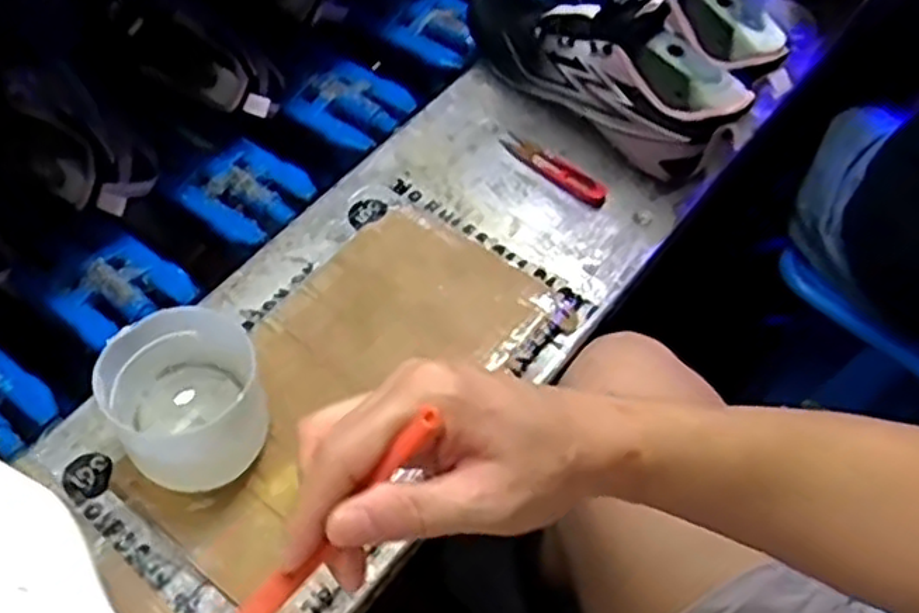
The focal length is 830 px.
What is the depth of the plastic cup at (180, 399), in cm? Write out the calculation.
Endpoints: (180, 307), (180, 493)
True size ~ 11.7 cm
Size in the image = 493 - 307 = 186 px
Depth = focal length * true size / size in the image = 830 * 11.7 / 186 = 52.2 cm
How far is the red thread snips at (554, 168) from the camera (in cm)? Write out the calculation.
Endpoints: (503, 137), (605, 202)
True size ~ 10.0 cm
Size in the image = sqrt((605 - 503)**2 + (202 - 137)**2) = 121 px
Depth = focal length * true size / size in the image = 830 * 10.0 / 121 = 68.6 cm
